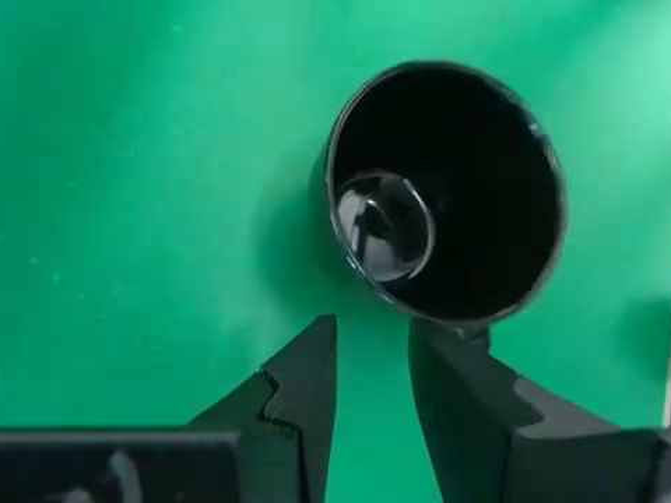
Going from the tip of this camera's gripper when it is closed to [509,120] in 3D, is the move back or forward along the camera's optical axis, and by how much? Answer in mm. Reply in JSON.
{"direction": "forward", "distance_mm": 96}

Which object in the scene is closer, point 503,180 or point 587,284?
point 503,180

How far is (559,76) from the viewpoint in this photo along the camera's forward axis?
0.35m

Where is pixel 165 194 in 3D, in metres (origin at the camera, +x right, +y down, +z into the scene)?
(-0.092, -0.030, 0.244)

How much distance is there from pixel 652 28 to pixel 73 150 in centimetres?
46.9

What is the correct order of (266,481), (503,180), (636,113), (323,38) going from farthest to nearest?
(636,113), (323,38), (503,180), (266,481)

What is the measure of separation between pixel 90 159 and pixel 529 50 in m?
0.32

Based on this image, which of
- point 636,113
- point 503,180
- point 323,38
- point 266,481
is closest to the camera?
point 266,481

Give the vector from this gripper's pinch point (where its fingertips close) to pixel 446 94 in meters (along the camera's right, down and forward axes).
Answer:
(0.041, -0.092, 0.098)

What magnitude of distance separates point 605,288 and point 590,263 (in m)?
0.02

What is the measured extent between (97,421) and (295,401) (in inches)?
7.75

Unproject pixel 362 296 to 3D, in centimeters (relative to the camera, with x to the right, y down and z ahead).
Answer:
(1.6, 2.7, 27.1)

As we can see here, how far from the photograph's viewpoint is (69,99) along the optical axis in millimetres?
235

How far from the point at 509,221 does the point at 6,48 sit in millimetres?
267

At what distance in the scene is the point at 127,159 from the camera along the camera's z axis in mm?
240

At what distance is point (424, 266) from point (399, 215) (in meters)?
0.03

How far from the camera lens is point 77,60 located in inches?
9.44

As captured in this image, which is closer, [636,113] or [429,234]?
[429,234]

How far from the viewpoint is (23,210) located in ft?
0.72

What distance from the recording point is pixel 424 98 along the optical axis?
210 mm

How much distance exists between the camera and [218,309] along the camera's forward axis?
0.798 feet

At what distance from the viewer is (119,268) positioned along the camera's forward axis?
0.755ft

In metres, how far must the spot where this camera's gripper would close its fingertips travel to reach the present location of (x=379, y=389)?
0.17

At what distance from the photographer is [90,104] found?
0.782ft

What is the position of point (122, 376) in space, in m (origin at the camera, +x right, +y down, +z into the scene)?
(-0.106, 0.062, 0.223)

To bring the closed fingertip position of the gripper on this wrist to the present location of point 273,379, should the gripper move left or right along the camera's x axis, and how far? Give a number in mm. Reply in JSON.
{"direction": "left", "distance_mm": 20}
